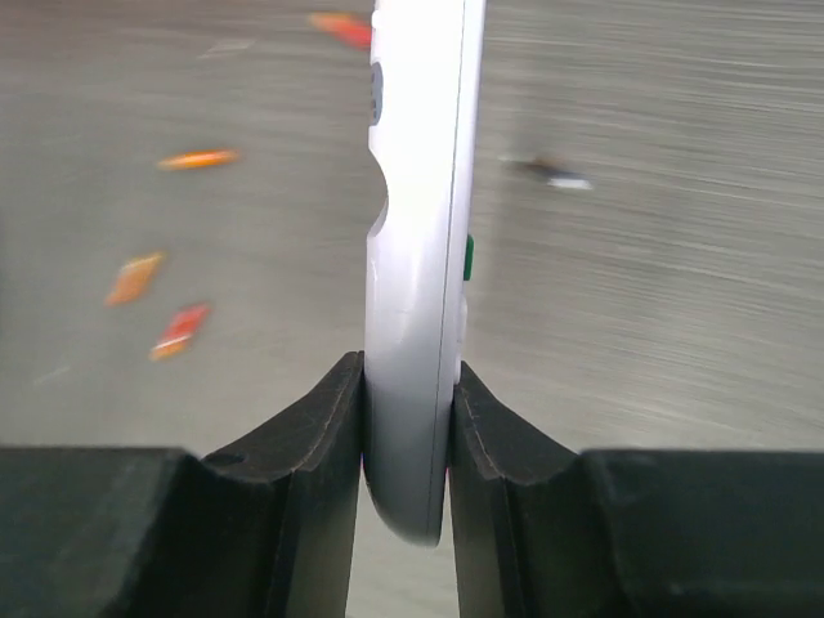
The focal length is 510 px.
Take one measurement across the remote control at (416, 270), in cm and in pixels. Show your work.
Real size ≈ 2.1 cm
Edges: (367, 267), (464, 273)
Size in the image = sqrt((464 - 367)^2 + (273 - 267)^2) = 97 px
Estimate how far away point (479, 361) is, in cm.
31.9
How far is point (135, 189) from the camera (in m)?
0.366
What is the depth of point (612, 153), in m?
0.299
